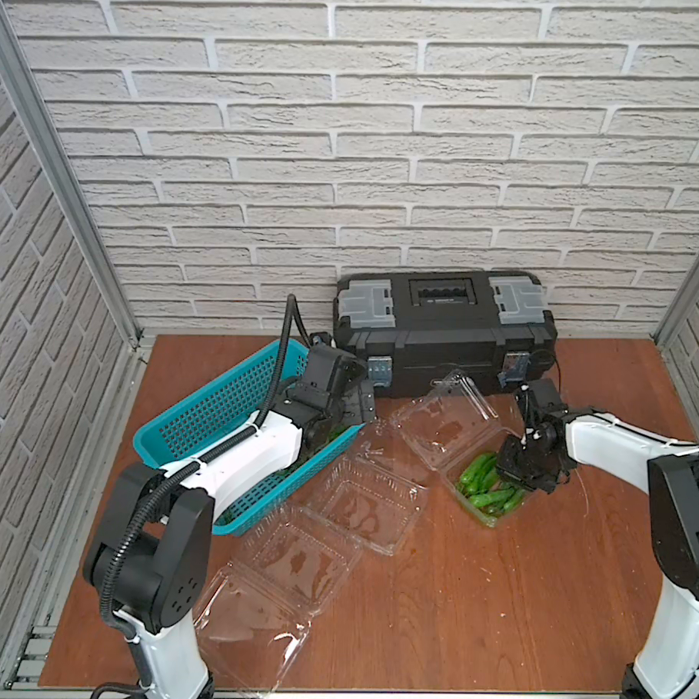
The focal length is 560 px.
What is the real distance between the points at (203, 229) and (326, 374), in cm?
53.4
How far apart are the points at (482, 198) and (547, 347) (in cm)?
30.1
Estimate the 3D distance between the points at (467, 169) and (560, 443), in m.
0.52
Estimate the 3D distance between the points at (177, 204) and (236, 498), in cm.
68.5
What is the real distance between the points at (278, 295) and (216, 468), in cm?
71.4
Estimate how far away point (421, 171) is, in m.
0.98
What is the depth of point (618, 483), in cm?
64.0
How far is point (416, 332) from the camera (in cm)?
100.1
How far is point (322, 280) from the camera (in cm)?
116.1
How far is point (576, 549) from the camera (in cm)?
92.9
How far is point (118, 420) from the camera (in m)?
1.11
